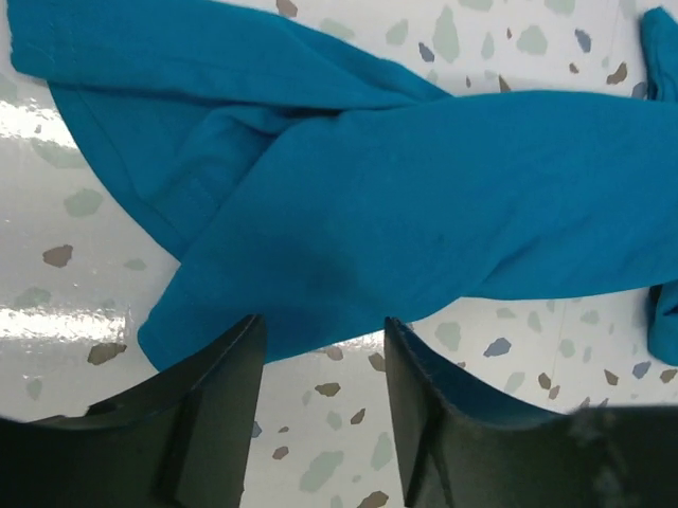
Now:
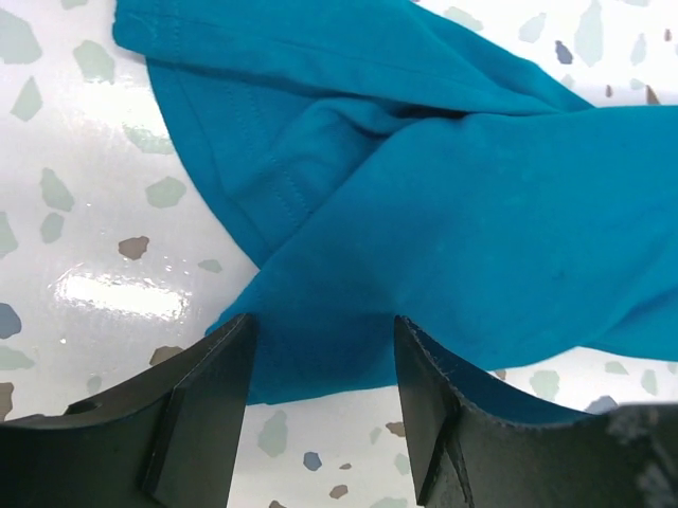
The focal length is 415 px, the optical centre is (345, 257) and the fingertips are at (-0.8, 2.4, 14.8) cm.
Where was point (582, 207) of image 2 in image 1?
[451, 181]
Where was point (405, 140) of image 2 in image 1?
[290, 138]
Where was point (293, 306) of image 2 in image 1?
[215, 291]
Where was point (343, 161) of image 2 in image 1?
[242, 160]
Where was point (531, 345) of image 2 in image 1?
[424, 300]
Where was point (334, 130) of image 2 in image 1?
[231, 134]
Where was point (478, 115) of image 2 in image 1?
[350, 112]
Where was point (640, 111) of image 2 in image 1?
[485, 98]
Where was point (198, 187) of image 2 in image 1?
[115, 196]
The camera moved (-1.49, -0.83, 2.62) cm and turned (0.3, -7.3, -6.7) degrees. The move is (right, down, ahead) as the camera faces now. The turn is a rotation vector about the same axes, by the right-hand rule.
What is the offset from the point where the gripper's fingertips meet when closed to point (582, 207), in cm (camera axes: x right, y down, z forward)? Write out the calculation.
In image 1: (451, 181)
Lens distortion: small
Without the rotation = (451, 181) rotated by (-0.3, 7.3, 6.7) degrees = (518, 197)
Parallax in x = 518 - 582 = -64 px
Pixels from centre = 518 - 345 = 173 px
Depth = (focal length * move right - pixels from centre * move ahead) / parallax = (415 * (-1.49) - 173 * 2.62) / (-64) = (-618.35 - 453.26) / (-64) = -1071.61 / (-64) = 16.7 cm
Right of the camera = (x - centre x) * depth / focal length = (582 - 345) * 16.7 / 415 = 9.5 cm
Down from the camera = (y - centre y) * depth / focal length = (207 - 257) * 16.7 / 415 = -2.0 cm
Offset = (right, down, depth) - fingertips = (9.5, -2.0, 16.7) - (-0.8, 2.4, 14.8) = (10.3, -4.4, 1.9) cm
Between the fingers? no
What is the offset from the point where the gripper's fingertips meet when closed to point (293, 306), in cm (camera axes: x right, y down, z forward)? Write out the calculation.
In image 1: (215, 291)
Lens distortion: small
Without the rotation = (215, 291) rotated by (-0.3, 7.3, 6.7) degrees = (268, 280)
Parallax in y = 280 - 306 = -26 px
Pixels from centre = 280 - 257 = 23 px
Depth = (focal length * move down - pixels from centre * move ahead) / parallax = (415 * (-0.83) - 23 * 2.62) / (-26) = (-344.45 - 60.26) / (-26) = -404.71 / (-26) = 15.6 cm
Right of the camera = (x - centre x) * depth / focal length = (293 - 345) * 15.6 / 415 = -2.0 cm
Down from the camera = (y - centre y) * depth / focal length = (306 - 257) * 15.6 / 415 = 1.8 cm
Offset = (right, down, depth) - fingertips = (-2.0, 1.8, 15.6) - (-0.8, 2.4, 14.8) = (-1.2, -0.6, 0.8) cm
Between the fingers? maybe
